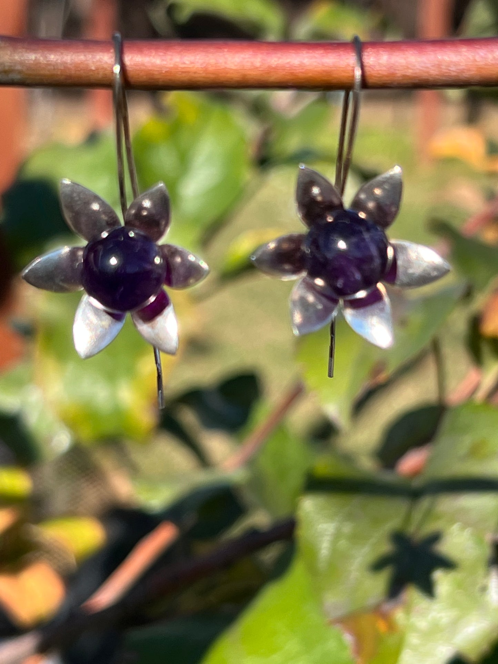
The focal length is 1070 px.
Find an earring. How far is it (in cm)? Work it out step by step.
Location: (119, 256)
Edges: (114, 36), (159, 405)
Apparent span = sqrt((159 - 114)^2 + (405 - 36)^2) = 372 px
Real span ≈ 3.8 cm
Distance from the camera = focal length * real span / apparent span = 1070 * 3.8 / 372 = 10.9 cm
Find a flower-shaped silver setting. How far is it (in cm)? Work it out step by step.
Location: (348, 256)
Edges: (315, 171), (380, 346)
Apparent span = sqrt((380 - 315)^2 + (346 - 171)^2) = 187 px
Real span ≈ 2.0 cm
Distance from the camera = focal length * real span / apparent span = 1070 * 2.0 / 187 = 11.4 cm
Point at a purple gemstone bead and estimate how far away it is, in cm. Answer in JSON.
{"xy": [346, 253], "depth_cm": 10.7}
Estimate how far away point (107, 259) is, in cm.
10.7
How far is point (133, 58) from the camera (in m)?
0.104
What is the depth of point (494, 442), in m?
0.146
